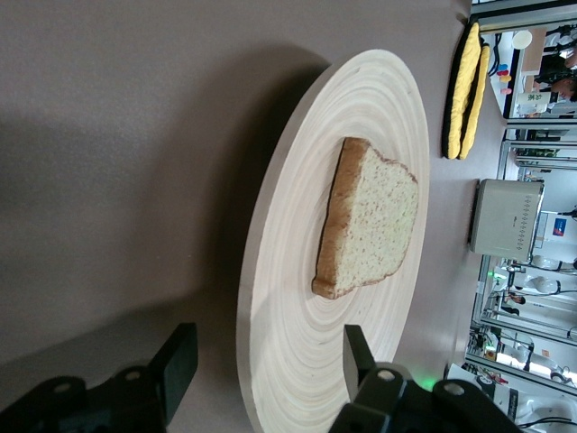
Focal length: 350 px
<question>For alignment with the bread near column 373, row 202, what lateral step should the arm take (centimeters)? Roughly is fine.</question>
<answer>8 cm right</answer>
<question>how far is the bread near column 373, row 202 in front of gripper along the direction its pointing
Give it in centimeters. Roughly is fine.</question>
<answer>12 cm</answer>
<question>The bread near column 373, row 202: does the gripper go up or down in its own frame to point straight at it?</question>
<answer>up</answer>
